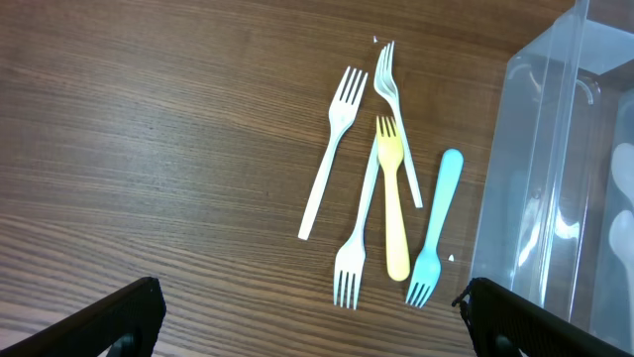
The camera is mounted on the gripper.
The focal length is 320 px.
1. From the camera's view, to which side is the yellow fork located at (388, 138) displaced from the gripper, left or right?
Right.
2. Of the gripper's right or left sides in the wrist camera view, which one has the yellow fork located at (388, 138)?
Right.
